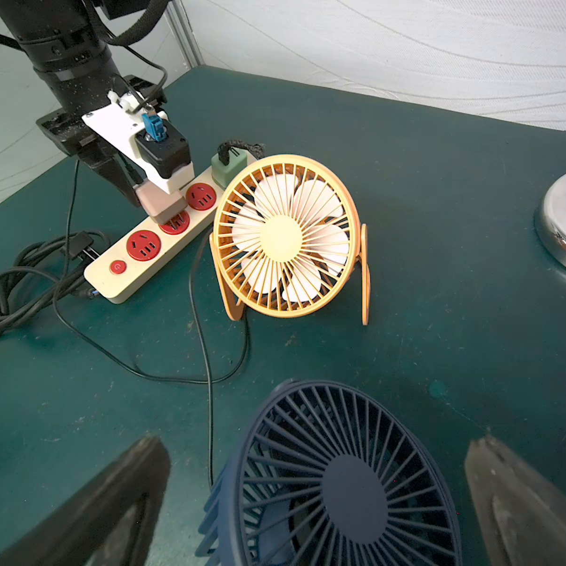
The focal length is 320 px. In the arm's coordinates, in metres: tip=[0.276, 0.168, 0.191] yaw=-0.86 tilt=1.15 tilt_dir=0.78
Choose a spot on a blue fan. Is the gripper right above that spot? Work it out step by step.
Blue fan: pixel (337, 489)
Going straight down, the gripper lands at: (333, 497)
Gap right in the picture ≈ 0.003 m
Gap up in the picture ≈ 0.003 m
Picture right, in the arm's axes = (cos(yaw), sin(yaw)) = (cos(-0.86), sin(-0.86)) = (0.652, -0.758)
Picture up, in the arm's axes = (-sin(yaw), cos(yaw)) = (0.758, 0.652)
Move = gap right × picture right + gap up × picture up = 0.003 × (0.652, -0.758) + 0.003 × (0.758, 0.652) = (0.004, 0.000) m
Goal = tip + move = (0.276, 0.168) + (0.004, 0.000) = (0.280, 0.168) m
Distance to move = √(0.004² + 0.000²) = 0.004 m
Lined up (within 0.02 m)? 0.004 < 0.02, so yes
